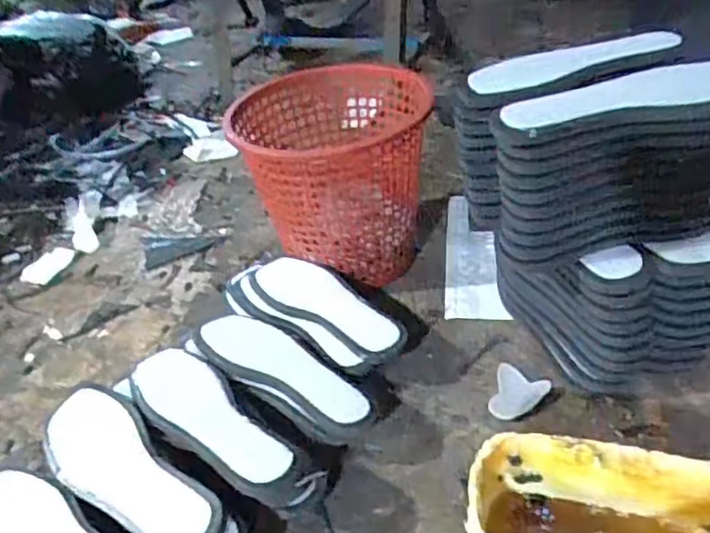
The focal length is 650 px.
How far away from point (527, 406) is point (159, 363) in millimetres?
391

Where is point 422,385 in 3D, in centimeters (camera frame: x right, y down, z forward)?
(7.5, 13.2, 73.2)

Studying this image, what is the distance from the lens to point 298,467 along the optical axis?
0.60m

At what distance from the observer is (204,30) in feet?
6.58

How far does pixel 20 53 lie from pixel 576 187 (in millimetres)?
1258

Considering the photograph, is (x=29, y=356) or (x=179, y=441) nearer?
(x=179, y=441)

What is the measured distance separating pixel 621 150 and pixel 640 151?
0.02m

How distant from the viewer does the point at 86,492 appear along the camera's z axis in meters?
0.59

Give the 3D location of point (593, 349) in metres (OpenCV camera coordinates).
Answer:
(0.241, 0.083, 0.663)

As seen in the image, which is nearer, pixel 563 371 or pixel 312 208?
pixel 563 371

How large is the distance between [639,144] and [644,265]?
4.59 inches

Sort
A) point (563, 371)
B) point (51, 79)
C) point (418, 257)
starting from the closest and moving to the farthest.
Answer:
1. point (563, 371)
2. point (418, 257)
3. point (51, 79)

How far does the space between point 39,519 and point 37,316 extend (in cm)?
42.6

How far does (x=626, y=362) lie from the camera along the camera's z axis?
0.66 metres

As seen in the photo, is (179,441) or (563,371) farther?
(563,371)

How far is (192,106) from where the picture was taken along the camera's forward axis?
59.84 inches

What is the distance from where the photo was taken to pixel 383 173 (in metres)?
0.77

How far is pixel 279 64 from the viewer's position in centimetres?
171.5

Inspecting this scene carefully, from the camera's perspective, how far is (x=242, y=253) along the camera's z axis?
1002 mm

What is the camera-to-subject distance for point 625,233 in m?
0.64

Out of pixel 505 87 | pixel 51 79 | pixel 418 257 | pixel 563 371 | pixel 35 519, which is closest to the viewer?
pixel 35 519

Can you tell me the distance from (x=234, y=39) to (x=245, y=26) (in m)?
0.08

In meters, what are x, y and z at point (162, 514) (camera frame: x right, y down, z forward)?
(-0.162, 0.209, 0.557)
